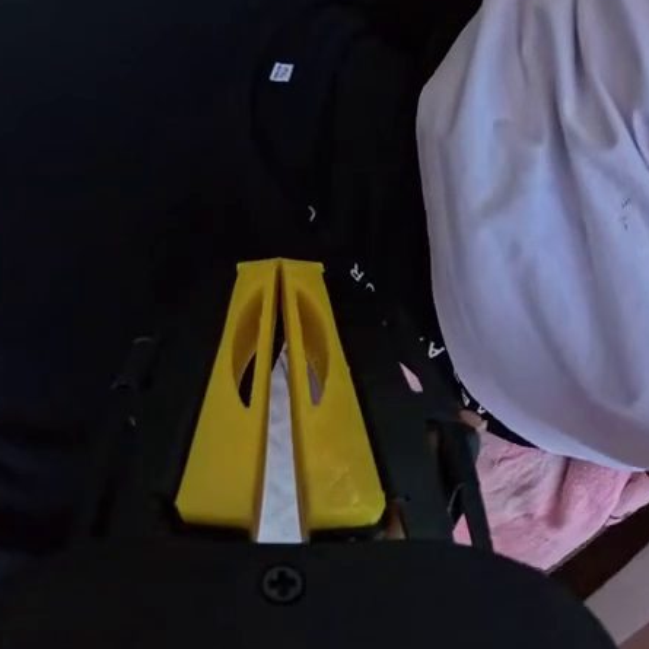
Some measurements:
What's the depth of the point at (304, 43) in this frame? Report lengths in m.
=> 0.276m
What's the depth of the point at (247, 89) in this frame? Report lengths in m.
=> 0.271m
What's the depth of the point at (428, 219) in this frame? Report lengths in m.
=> 0.280m
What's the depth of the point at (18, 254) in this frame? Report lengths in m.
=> 0.205m
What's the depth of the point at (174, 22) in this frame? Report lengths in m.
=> 0.252m
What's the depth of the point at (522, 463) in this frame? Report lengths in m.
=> 0.420m
